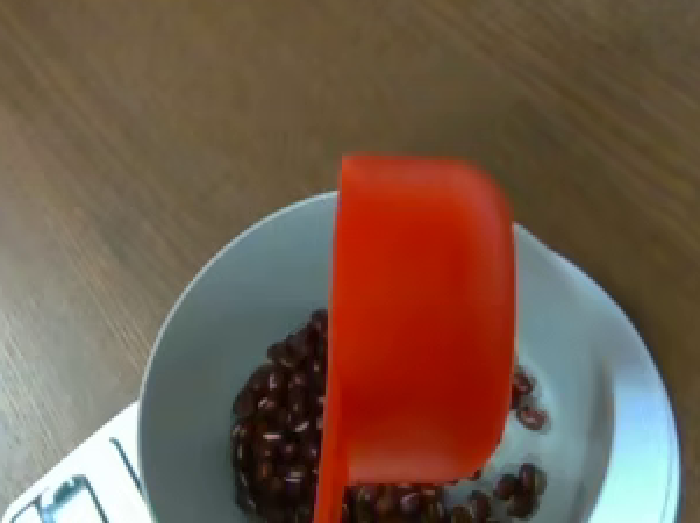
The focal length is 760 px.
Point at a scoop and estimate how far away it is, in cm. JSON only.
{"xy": [422, 249], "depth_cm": 10.6}
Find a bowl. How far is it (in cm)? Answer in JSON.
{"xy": [256, 291], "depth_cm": 22.4}
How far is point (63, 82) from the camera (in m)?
0.381
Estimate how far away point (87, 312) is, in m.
0.325
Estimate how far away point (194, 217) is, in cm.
32.9
